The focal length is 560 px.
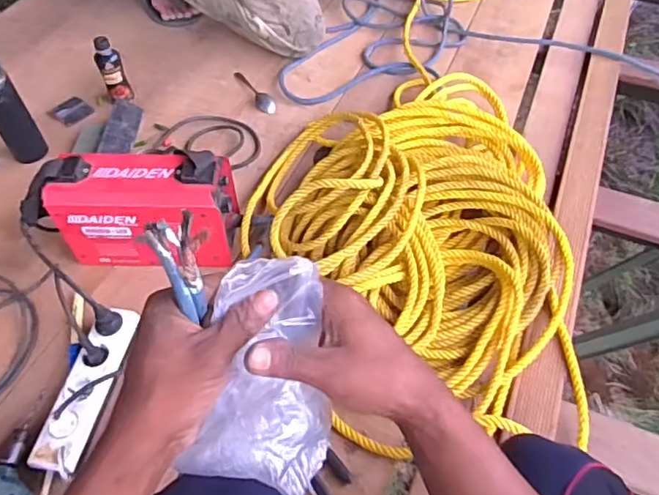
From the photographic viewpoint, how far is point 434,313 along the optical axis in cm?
85.1

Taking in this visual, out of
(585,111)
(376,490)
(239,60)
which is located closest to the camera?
(376,490)

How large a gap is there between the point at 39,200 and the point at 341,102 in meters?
0.644

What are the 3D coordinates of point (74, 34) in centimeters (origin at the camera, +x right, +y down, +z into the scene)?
(-62.9, -52.7, 140.9)

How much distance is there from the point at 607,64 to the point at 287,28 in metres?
0.744

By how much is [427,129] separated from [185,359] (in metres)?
0.825

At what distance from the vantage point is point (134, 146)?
1139mm

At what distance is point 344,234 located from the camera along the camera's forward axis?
926 mm

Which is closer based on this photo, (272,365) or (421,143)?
(272,365)

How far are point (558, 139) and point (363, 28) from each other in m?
0.587

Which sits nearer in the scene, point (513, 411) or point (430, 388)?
point (430, 388)

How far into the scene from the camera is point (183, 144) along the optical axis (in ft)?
3.768

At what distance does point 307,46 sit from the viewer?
1293mm

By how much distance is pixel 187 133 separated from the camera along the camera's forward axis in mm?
1174

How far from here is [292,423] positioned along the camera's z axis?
37.7 centimetres

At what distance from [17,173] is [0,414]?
501mm

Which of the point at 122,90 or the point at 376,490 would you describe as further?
the point at 122,90

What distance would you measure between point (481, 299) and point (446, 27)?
0.815m

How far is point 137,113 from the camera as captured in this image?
1.176m

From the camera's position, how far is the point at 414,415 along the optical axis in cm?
37.0

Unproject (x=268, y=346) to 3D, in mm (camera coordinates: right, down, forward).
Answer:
(-38, 62, 354)

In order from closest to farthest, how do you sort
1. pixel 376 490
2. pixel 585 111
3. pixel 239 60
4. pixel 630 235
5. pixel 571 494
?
pixel 571 494 → pixel 376 490 → pixel 630 235 → pixel 585 111 → pixel 239 60

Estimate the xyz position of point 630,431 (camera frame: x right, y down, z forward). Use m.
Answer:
(0.430, 0.263, 0.784)
